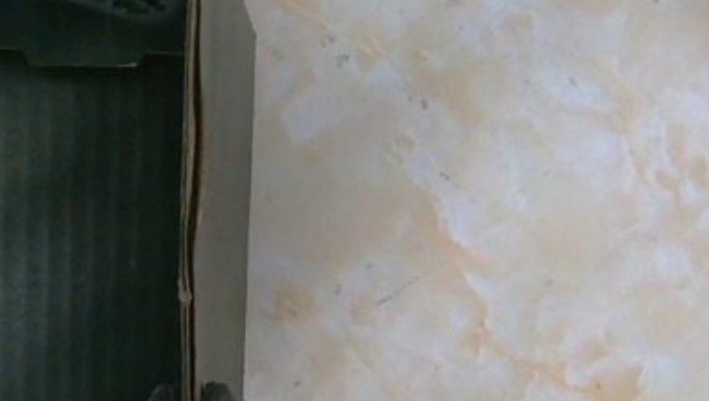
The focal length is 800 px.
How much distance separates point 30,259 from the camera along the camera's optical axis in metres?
0.205

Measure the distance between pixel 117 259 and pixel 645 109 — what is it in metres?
0.172

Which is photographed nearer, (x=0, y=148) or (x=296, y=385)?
(x=0, y=148)

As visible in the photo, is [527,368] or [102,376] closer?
[102,376]

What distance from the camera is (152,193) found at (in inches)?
8.36

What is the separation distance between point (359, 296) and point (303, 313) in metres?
0.018

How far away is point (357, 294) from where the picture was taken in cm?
24.3

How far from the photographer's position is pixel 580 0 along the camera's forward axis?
267 millimetres

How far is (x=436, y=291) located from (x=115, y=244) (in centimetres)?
9.9

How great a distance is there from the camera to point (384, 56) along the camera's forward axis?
24.6 centimetres

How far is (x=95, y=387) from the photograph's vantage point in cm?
21.0

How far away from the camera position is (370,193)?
24.4cm

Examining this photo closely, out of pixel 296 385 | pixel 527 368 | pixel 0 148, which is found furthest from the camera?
pixel 527 368

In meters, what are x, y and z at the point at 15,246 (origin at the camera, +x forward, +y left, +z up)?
(0.204, 0.091, -0.012)

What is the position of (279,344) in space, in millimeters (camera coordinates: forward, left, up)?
(234, 22, -43)

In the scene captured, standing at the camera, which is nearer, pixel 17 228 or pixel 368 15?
pixel 17 228

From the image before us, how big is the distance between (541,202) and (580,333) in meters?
0.044

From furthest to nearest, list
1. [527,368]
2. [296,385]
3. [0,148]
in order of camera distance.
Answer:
[527,368] > [296,385] > [0,148]

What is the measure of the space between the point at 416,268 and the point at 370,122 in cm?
4.6

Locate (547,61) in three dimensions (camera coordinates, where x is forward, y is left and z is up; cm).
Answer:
(26.4, -5.7, 4.1)

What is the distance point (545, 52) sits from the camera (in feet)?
0.864

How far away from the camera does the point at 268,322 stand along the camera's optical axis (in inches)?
9.19

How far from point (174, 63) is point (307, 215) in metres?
0.059
